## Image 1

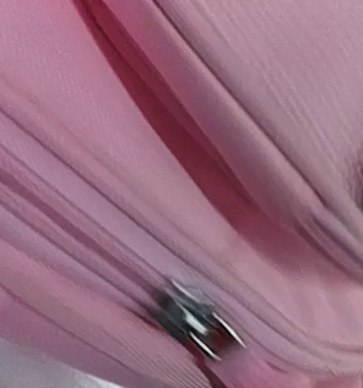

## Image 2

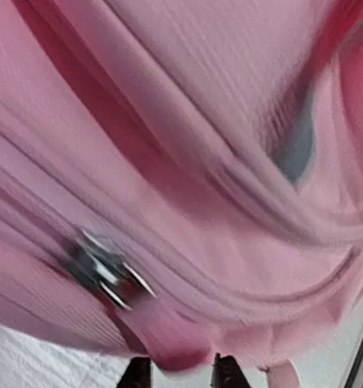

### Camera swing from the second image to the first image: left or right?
left

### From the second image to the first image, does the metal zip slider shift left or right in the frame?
right

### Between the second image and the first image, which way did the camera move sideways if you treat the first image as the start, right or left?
right

